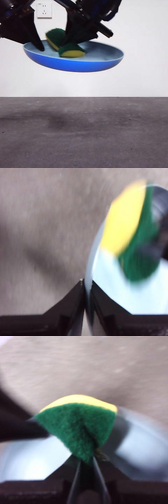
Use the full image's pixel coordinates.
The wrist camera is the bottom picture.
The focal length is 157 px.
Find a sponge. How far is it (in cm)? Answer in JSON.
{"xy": [78, 426], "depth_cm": 10.3}
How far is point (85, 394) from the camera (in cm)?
38.5
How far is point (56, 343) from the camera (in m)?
0.509
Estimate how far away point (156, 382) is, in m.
0.351
